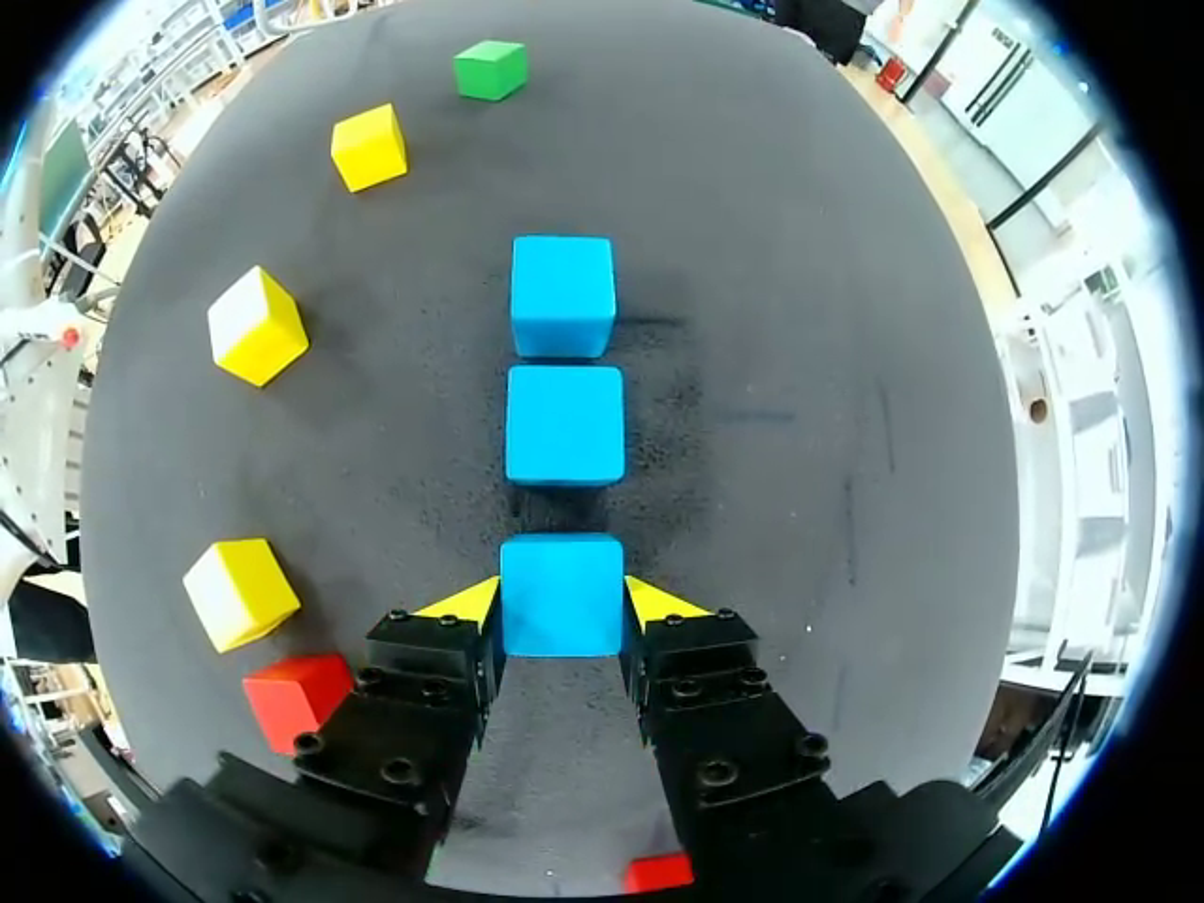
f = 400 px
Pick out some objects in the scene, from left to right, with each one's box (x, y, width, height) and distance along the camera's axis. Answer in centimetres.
yellow cube: [209, 267, 100, 121], 10.1 cm
red cube: [243, 655, 111, 101], 7.7 cm
yellow cube: [331, 103, 77, 89], 12.5 cm

